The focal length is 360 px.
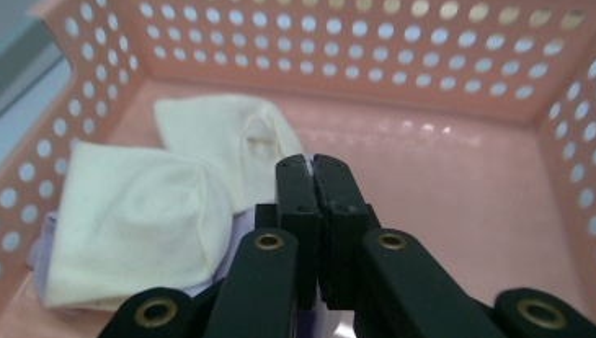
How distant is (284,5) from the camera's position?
205mm

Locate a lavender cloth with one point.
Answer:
(44, 244)

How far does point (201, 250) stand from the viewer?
0.513ft

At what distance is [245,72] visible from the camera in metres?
0.245

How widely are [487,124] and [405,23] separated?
0.287 feet

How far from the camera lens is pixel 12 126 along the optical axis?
0.769 ft

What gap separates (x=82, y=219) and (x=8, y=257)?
4.5 cm

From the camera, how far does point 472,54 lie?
210mm

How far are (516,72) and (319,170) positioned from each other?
17.3 cm

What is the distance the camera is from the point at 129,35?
0.751 feet

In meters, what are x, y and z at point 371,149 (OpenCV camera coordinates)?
(0.045, -0.012, 0.223)

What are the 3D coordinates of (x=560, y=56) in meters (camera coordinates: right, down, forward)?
(0.145, -0.063, 0.203)

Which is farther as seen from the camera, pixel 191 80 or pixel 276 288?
pixel 191 80

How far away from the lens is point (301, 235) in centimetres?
8.1

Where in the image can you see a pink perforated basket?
(358, 44)

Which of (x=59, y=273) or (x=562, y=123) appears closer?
(x=59, y=273)

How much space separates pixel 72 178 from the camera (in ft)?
0.549

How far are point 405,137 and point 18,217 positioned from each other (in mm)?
218

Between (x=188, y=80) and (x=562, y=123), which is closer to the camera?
(x=562, y=123)
